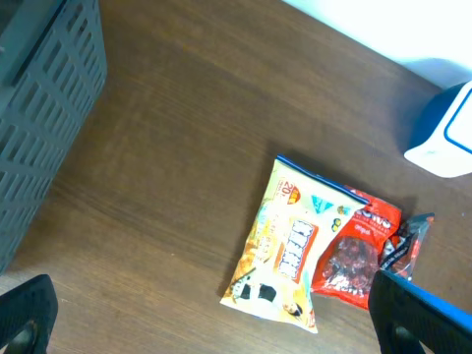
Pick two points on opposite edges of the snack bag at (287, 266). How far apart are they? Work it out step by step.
Actual size ≈ 20.5 cm
Edge pixels: (267, 319), (322, 178)
Apparent size = √((322 − 267)² + (319 − 178)²) = 151 px
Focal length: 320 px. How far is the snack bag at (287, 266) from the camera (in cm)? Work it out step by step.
Depth = focal length × actual size ÷ apparent size = 320 × 20.5 ÷ 151 = 43.4 cm
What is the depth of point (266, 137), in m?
0.482
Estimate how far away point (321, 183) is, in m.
0.437
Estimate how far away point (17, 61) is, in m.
0.205
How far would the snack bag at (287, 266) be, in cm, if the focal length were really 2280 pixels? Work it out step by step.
Depth = focal length × actual size ÷ apparent size = 2280 × 20.5 ÷ 151 = 309.5 cm
